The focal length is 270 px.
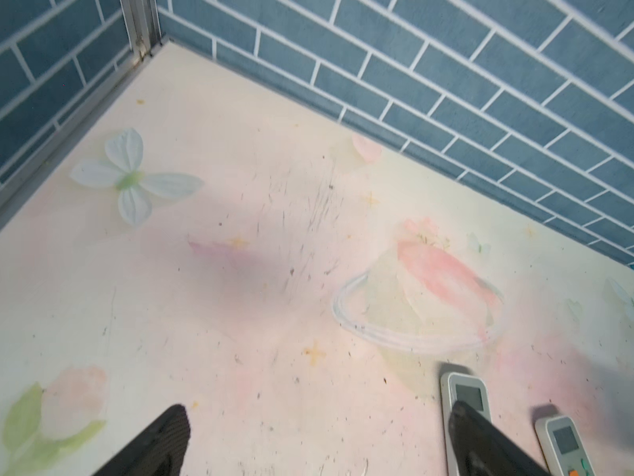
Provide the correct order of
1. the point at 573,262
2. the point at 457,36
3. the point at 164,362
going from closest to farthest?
the point at 164,362
the point at 457,36
the point at 573,262

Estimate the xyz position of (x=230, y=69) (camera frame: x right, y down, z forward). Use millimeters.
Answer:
(-137, -245, 441)

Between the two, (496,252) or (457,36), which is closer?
(457,36)

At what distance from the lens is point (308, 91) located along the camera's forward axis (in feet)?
1.508

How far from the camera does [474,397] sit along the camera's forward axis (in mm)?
285

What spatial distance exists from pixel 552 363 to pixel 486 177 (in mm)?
307

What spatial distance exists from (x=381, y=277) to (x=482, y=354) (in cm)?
16.1

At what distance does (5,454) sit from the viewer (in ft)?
0.551

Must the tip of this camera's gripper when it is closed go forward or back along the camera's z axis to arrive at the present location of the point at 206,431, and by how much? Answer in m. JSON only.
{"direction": "forward", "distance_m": 0.119}

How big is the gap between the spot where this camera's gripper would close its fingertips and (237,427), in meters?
0.171

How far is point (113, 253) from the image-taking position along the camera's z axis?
24.9cm

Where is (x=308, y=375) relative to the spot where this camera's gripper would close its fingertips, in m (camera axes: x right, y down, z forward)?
(-0.008, 0.070, 0.164)

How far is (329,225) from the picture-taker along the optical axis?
347 millimetres

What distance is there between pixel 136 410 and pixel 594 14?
590 mm

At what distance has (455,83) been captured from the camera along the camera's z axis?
0.403 metres

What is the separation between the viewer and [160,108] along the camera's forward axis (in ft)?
1.124

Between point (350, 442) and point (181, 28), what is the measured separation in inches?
21.98

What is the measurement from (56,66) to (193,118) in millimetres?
144

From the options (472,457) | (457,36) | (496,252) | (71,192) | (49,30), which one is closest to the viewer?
(472,457)

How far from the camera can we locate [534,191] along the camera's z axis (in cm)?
51.2

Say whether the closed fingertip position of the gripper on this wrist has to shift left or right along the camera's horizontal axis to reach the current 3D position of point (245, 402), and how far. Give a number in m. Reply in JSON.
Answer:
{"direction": "left", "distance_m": 0.063}

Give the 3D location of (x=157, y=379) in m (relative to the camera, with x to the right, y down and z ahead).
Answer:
(-0.133, 0.111, 0.214)

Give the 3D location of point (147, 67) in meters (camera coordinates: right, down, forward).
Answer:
(-0.222, -0.206, 0.366)

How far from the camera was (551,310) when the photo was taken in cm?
41.8

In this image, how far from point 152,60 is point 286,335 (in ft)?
1.255

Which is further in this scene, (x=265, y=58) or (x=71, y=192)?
(x=265, y=58)

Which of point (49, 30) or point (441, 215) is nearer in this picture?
point (49, 30)
